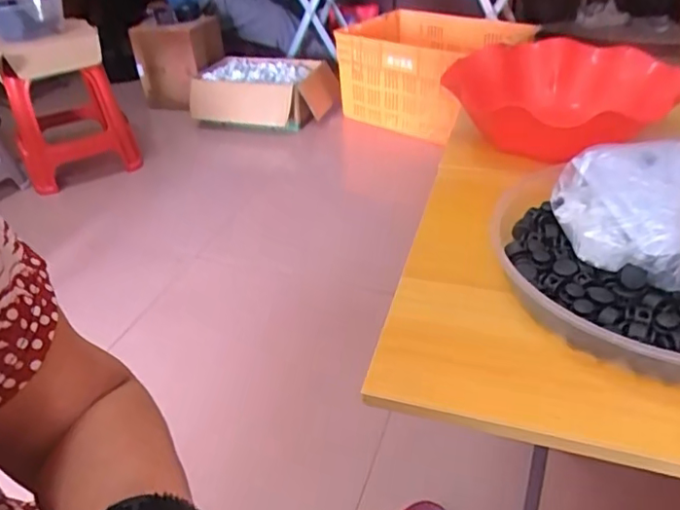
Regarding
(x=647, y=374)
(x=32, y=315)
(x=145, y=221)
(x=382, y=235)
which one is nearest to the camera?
(x=32, y=315)

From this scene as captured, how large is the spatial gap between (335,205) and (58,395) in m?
1.514

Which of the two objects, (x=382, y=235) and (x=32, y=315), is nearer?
(x=32, y=315)

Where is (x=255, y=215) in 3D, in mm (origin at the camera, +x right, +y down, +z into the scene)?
(-293, -136, 1915)

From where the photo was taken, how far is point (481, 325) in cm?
39.7

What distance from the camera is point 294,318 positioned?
1895mm

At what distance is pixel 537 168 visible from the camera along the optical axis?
534mm

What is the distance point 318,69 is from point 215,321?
958 mm

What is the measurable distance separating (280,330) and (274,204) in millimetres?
433

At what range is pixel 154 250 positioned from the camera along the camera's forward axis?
6.100 feet

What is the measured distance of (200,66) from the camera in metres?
1.992

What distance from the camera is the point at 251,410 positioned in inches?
77.61

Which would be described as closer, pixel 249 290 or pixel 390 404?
pixel 390 404

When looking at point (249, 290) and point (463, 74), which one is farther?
point (249, 290)

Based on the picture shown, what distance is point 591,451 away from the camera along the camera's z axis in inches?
12.48

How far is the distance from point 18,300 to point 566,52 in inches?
25.82

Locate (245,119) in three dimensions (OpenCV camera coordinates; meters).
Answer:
(-0.323, -0.464, 1.895)

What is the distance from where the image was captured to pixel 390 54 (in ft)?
5.526

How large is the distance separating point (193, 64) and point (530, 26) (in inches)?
48.22

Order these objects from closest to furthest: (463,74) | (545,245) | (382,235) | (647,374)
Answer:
(647,374), (545,245), (463,74), (382,235)

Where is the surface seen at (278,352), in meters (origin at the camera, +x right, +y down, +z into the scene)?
(-0.215, 0.342, 1.937)

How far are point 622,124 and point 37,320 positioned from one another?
1.654 ft

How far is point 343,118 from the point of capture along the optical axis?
2093mm
